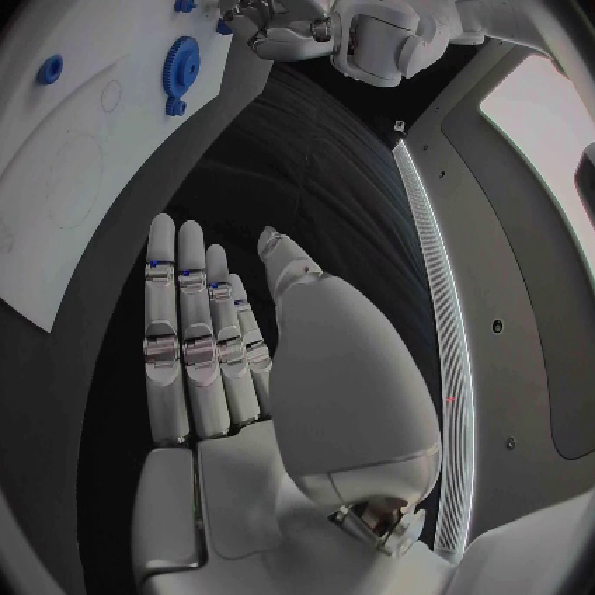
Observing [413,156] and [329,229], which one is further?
[413,156]

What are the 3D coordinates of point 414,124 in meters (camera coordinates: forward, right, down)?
(1.968, 1.656, -1.976)

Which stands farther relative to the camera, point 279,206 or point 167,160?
point 279,206

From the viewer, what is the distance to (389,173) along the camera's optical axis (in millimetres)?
1770

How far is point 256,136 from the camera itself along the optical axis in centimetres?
79.4

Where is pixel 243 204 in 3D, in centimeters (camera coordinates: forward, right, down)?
(62.3, -18.9, -26.5)

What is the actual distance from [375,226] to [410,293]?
1.370 feet

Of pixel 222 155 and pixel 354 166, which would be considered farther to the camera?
pixel 354 166

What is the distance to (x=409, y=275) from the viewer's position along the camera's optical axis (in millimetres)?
1182

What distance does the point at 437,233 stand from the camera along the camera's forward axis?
1.416 m

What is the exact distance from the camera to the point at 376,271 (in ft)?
3.116

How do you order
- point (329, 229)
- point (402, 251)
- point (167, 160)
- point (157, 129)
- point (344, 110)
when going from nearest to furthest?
point (157, 129) → point (167, 160) → point (329, 229) → point (402, 251) → point (344, 110)

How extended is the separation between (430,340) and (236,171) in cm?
138.4

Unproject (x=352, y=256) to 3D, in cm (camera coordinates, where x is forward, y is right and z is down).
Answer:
(87.2, 26.3, -15.9)

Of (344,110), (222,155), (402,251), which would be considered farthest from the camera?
(344,110)

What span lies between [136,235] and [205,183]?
1.442 feet

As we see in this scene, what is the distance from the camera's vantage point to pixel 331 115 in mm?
1491

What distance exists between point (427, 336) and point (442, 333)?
0.212 m

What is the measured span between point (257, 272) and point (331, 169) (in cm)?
82.5

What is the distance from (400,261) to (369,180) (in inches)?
23.44

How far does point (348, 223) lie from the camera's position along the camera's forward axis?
3.104ft

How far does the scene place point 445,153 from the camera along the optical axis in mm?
1430

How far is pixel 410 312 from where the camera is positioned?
1.043m
